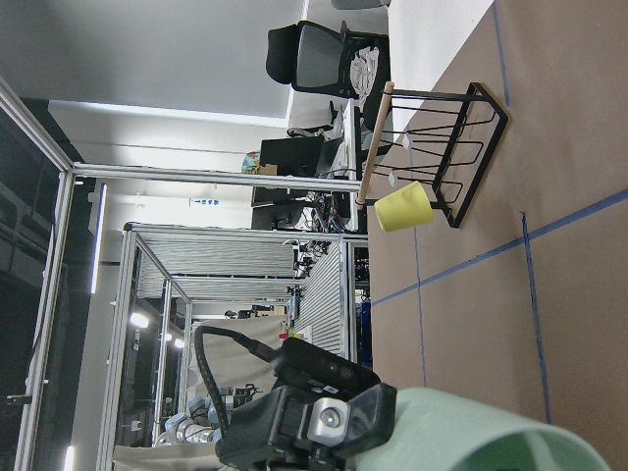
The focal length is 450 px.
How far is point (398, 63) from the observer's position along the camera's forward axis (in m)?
1.547

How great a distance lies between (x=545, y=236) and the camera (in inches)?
23.37

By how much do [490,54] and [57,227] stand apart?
120.8 cm

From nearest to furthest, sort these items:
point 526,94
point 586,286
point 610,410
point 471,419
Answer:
point 471,419 < point 610,410 < point 586,286 < point 526,94

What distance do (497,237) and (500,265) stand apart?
1.69 inches

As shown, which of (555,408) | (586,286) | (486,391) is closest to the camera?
(586,286)

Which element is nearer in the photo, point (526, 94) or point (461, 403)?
point (461, 403)

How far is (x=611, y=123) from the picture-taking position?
0.489 meters

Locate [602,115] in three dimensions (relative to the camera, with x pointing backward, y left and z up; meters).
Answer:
(-0.500, -0.318, 0.131)

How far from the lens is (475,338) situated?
760 mm

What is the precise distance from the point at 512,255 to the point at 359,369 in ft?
1.247

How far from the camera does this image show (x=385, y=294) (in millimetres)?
1255

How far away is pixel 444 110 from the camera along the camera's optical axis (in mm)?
908

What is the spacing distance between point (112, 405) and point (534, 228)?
1.748 meters

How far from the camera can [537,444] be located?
0.227 metres

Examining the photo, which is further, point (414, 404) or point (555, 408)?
point (555, 408)

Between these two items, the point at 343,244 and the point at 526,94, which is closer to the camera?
the point at 526,94

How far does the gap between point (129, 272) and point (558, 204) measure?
69.21 inches

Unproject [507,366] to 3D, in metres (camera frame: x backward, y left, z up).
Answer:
(-0.667, -0.283, -0.195)

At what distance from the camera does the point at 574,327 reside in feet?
1.750

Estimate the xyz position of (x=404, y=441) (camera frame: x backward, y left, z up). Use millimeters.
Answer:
(-199, -39, -91)

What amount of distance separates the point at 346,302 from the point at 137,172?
3.405 feet

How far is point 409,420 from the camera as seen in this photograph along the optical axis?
20.9 centimetres
